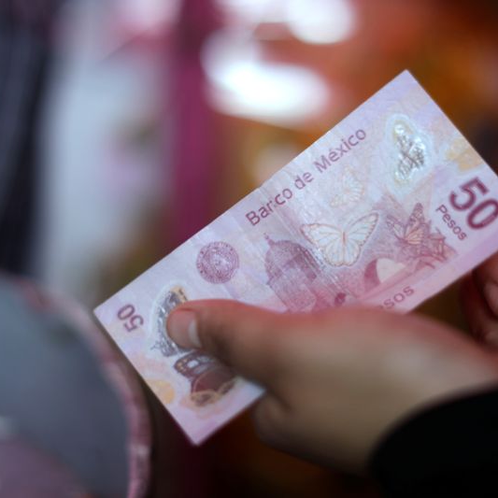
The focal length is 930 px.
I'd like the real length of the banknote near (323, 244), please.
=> 12.6 centimetres
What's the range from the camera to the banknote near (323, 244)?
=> 29.4 centimetres
